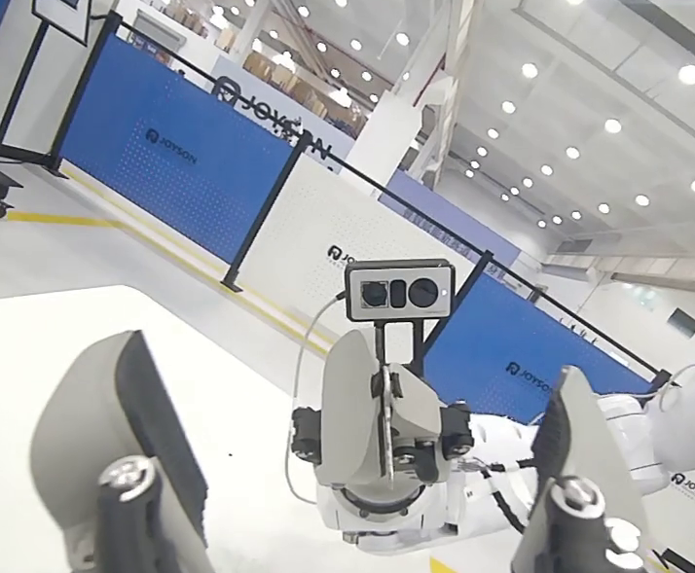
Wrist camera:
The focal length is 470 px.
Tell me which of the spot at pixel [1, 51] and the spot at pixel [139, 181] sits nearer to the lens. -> The spot at pixel [1, 51].
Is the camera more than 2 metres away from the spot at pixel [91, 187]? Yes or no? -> Yes.
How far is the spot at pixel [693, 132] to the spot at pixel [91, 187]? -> ~5.49 metres.
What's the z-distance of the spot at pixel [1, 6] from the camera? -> ~2.63 metres.
